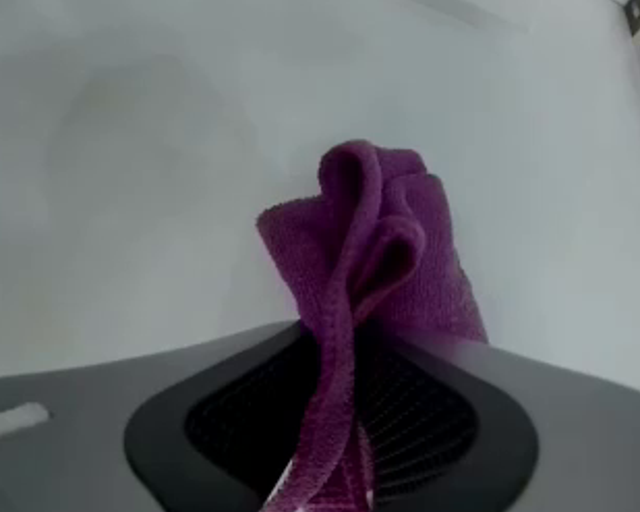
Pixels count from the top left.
Which of point (160, 367) and point (117, 90) is at the front, depth-wise?
Point (160, 367)
Say the depth of the smooth white tabletop at pixel (102, 125). A rough figure will do.
14 cm
Compute the depth of point (583, 86) in camera coordinates. A rough figure will do.
15 cm
does point (431, 92) exceed 27 cm in distance from the camera
Write 1 for yes and 0 for no.
0
So how far away from us is point (162, 119) in this picture? A rough figure will do.
14 cm
Would point (230, 46) be more than 29 cm from the camera in this shot? Write 1 for yes and 0 for no.
0
What's the camera depth reading for point (195, 96)? A rough figure will do.
15 cm
